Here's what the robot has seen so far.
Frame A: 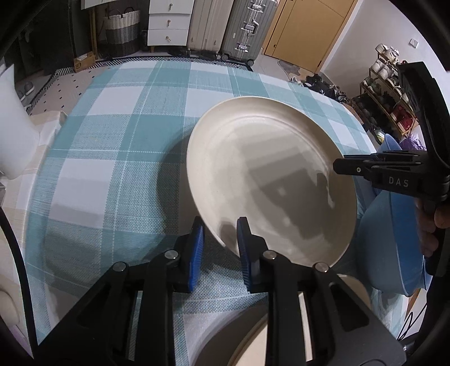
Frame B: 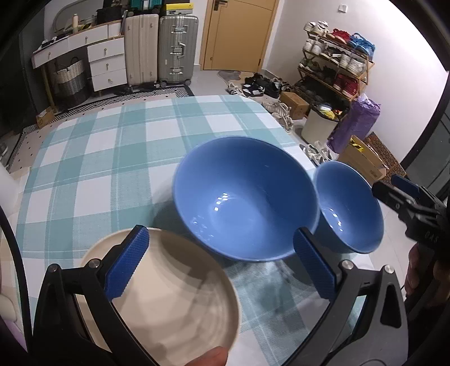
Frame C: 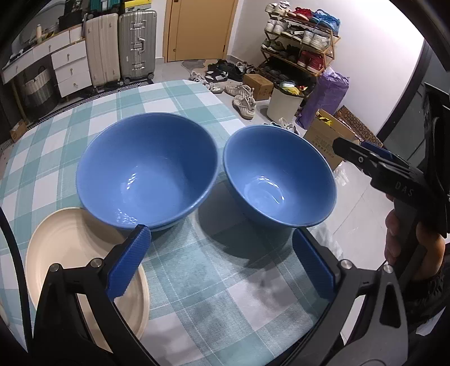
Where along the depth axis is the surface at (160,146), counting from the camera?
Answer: 28.9 centimeters
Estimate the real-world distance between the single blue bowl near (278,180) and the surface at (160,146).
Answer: 22.3 centimeters
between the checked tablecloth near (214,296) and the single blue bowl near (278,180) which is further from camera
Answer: the single blue bowl
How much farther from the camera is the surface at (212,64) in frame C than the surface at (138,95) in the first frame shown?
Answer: 165.1 centimeters
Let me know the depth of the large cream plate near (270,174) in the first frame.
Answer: 17.7 centimeters
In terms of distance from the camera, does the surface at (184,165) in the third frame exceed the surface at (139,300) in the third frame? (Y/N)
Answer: Y
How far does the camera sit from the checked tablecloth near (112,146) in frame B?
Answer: 35.1 centimeters
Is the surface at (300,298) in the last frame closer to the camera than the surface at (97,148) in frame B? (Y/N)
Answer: Y
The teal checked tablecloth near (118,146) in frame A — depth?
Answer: 18.3 centimeters
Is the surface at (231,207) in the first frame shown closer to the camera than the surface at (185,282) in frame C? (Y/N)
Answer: Y
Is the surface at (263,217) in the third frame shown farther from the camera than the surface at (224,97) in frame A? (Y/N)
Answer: N
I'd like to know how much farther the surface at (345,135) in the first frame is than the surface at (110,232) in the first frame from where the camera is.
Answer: 20.8 centimeters
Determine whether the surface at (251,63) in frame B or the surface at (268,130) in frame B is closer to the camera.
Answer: the surface at (268,130) in frame B
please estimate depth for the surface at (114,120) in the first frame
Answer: 20.1 centimeters
